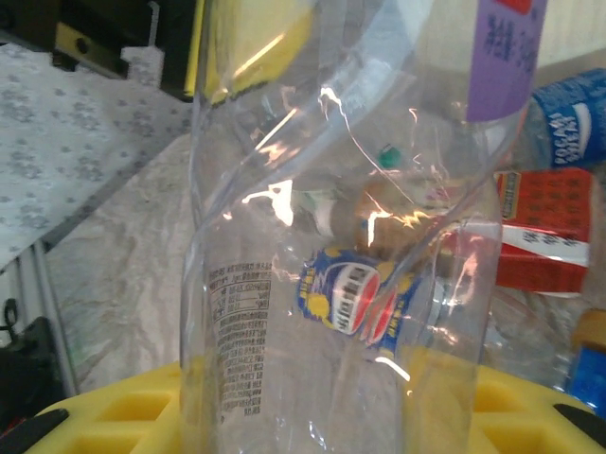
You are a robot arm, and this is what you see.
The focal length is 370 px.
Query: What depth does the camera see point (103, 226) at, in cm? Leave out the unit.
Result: 54.0
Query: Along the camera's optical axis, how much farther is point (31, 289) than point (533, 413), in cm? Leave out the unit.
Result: 45.9
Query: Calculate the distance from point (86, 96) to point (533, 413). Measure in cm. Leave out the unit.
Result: 67.7
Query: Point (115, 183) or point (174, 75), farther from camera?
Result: point (115, 183)
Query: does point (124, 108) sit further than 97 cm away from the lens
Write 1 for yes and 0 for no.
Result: 0
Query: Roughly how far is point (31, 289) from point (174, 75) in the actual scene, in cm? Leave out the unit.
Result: 50.5
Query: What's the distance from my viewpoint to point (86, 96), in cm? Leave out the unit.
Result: 57.1
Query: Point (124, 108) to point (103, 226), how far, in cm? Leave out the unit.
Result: 21.0
